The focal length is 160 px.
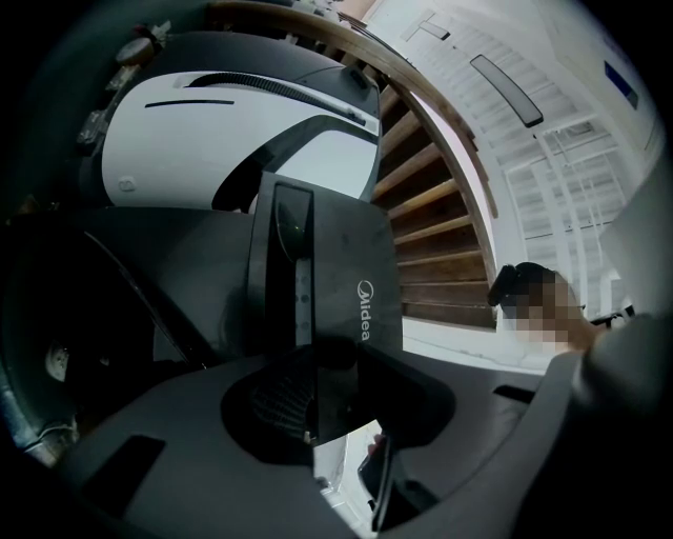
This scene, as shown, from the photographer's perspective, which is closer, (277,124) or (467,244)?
(277,124)

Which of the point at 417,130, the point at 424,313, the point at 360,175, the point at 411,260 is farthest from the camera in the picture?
the point at 424,313

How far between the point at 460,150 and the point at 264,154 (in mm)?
1648

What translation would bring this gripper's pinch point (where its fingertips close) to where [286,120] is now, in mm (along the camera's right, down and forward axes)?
(-140, -430, 216)

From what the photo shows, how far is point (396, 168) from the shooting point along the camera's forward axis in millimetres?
1234

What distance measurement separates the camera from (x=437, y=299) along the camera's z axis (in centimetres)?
164.4

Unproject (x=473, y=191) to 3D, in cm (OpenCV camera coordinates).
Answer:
(114.9, -61.1, 103.0)

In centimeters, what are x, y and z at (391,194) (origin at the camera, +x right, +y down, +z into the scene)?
(56.7, -72.1, 153.3)

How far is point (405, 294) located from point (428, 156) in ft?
5.484

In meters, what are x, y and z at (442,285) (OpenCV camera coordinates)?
(1.192, 0.252, 1.611)

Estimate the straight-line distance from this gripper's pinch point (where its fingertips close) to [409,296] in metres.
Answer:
2.176

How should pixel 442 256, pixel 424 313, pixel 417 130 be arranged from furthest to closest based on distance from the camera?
pixel 424 313 → pixel 442 256 → pixel 417 130

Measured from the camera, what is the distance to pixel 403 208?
57.41 inches

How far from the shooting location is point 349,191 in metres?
0.475

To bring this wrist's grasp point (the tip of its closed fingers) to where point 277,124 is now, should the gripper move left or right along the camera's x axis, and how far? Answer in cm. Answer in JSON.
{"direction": "left", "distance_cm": 16.1}

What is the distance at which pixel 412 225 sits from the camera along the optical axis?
4.840ft

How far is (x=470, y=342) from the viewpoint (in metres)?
1.216

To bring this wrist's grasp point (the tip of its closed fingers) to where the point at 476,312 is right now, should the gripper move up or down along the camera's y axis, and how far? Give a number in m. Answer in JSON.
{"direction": "down", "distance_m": 0.449}

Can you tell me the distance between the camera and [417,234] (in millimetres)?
1466

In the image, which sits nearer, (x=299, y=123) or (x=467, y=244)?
(x=299, y=123)

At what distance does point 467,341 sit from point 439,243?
1041mm

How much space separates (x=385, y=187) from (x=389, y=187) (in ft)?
0.142

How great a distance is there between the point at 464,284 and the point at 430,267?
1.302 feet

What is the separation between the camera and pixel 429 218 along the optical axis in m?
1.303

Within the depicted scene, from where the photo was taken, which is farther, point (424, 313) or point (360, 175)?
point (424, 313)

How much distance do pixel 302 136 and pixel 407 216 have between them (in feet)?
4.752

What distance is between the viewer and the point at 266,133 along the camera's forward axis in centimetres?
31.3
